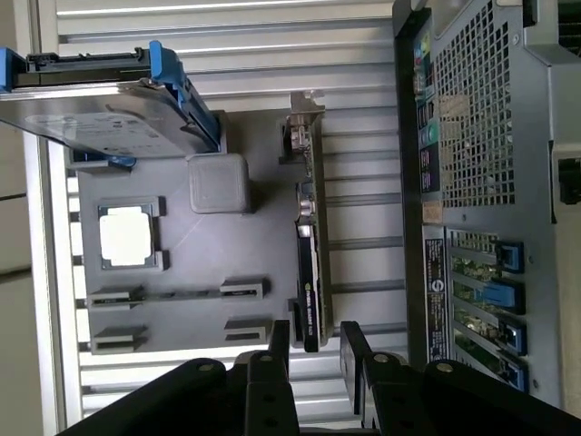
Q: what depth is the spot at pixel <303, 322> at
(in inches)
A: 9.7
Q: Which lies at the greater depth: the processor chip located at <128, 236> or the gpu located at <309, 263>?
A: processor chip
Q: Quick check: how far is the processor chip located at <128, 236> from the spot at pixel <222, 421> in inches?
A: 9.2
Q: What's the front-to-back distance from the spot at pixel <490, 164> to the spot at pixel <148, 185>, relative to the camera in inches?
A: 4.5
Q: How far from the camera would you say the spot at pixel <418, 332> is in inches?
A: 12.2
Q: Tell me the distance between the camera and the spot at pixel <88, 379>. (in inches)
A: 12.8
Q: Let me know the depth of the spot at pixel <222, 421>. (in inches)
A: 4.1
